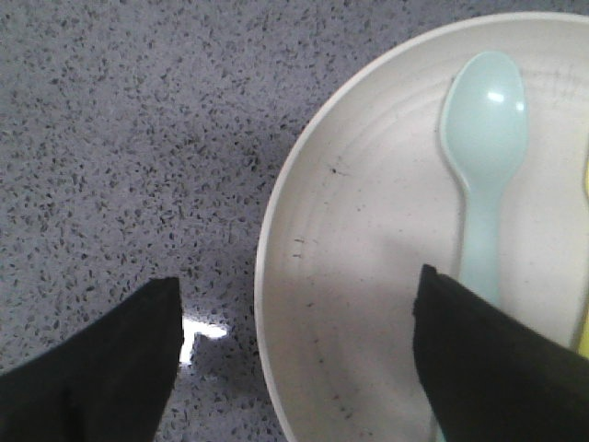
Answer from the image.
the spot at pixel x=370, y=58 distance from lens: 19.5 centimetres
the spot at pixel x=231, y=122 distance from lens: 19.2 centimetres
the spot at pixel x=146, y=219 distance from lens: 18.6 centimetres
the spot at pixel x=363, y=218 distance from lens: 18.0 centimetres
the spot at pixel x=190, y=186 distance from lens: 18.8 centimetres
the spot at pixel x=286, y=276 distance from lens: 17.0 centimetres
